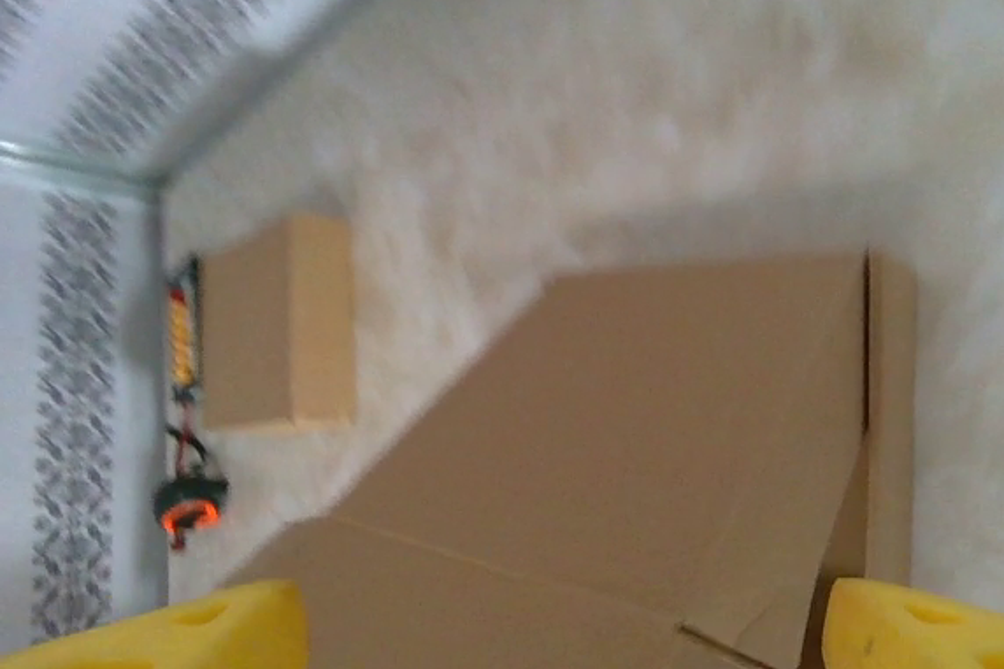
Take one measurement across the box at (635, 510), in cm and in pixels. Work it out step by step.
True span ≈ 21.2 cm
Opposite edges: (332, 510), (910, 510)
Apparent span = 910 - 332 = 578 px
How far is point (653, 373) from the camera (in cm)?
22.7
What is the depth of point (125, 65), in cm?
64.1
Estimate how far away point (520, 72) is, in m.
0.425
